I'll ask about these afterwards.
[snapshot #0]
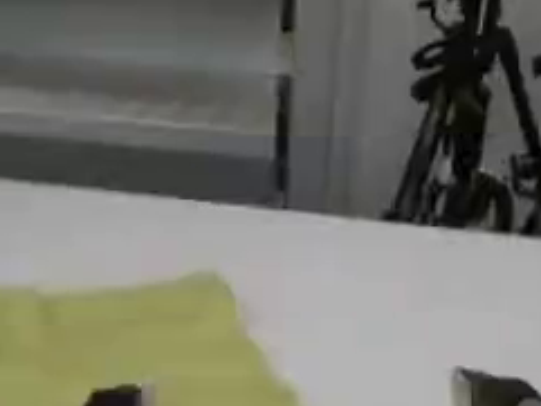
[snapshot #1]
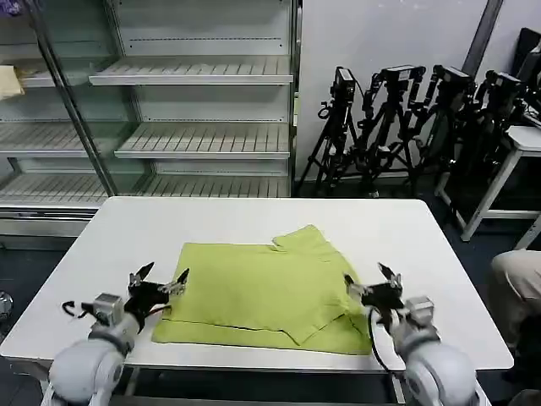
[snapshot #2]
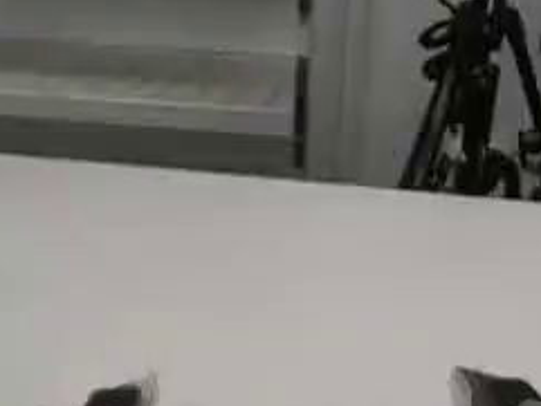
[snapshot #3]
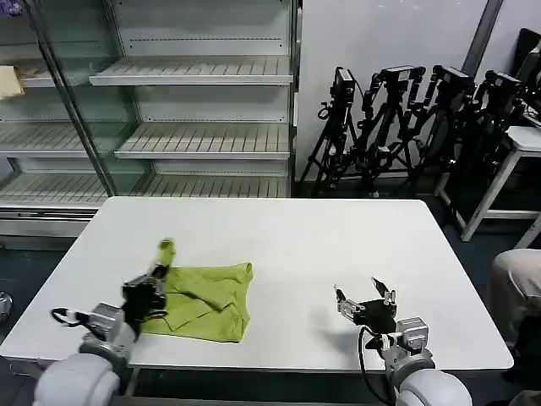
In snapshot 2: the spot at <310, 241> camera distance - 0.55m
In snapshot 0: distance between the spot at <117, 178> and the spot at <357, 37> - 0.56m
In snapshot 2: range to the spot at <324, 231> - 0.56m
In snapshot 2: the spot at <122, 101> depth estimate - 1.14m
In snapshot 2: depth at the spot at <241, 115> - 1.10m
